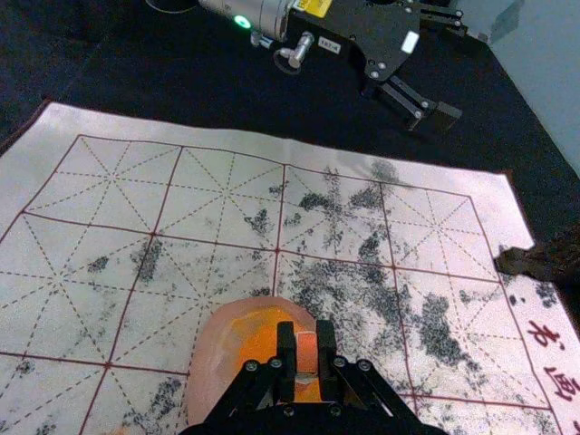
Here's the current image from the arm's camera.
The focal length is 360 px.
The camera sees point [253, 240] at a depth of 0.292 m.
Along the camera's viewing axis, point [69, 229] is 0.270 m out.
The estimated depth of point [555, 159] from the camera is 0.434 m.
